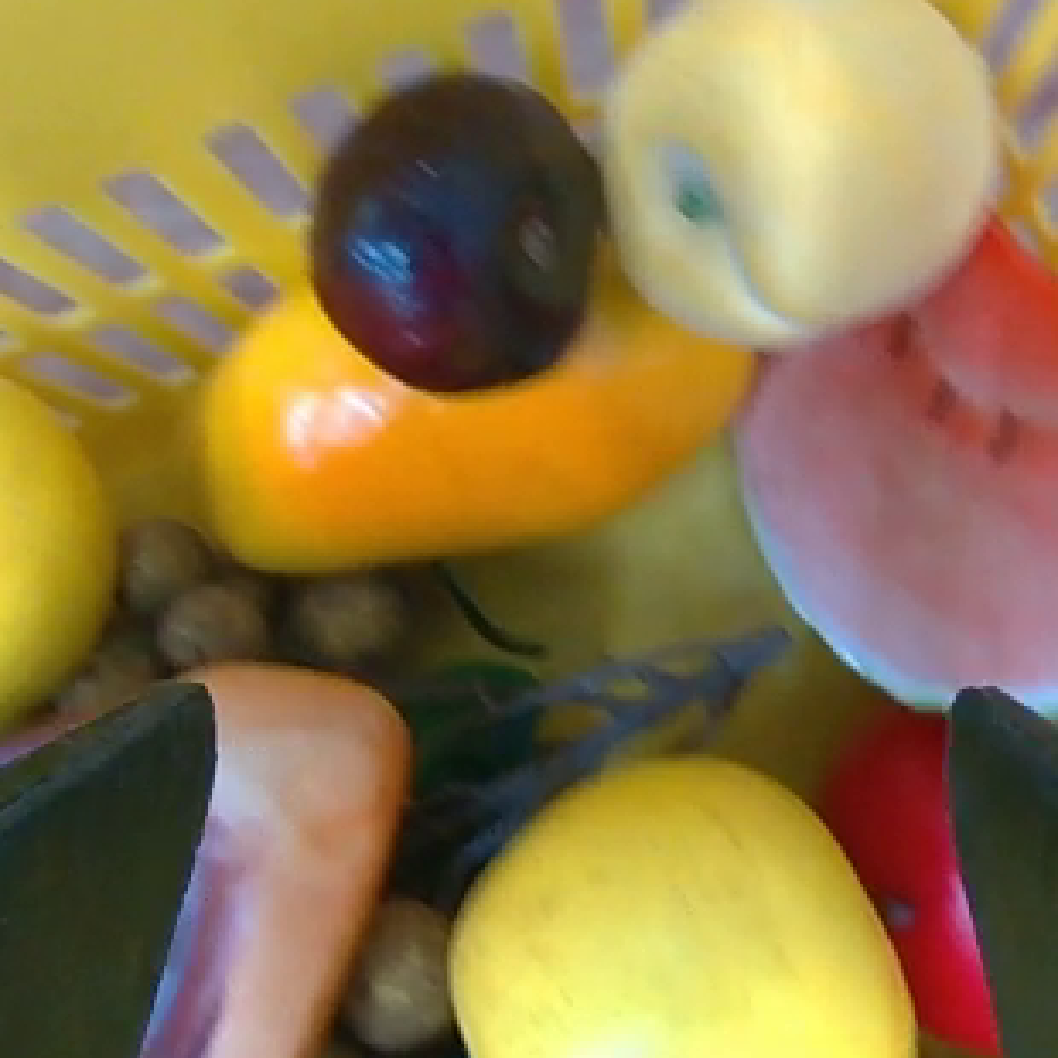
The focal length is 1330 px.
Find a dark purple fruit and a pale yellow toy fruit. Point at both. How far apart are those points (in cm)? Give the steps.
Dark purple fruit: pixel (455, 230), depth: about 19.6 cm
Pale yellow toy fruit: pixel (684, 1008), depth: about 20.0 cm
Offset in the image plane: about 12.1 cm
Depth offset = 20.0 - 19.6 = 0.4 cm
Distance = sqrt(offset in the image plane^2 + depth offset^2) = sqrt(12.1^2 + 0.4^2) = 12.1 cm
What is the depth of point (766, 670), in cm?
28.1
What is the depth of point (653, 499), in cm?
29.4
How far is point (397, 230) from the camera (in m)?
0.196
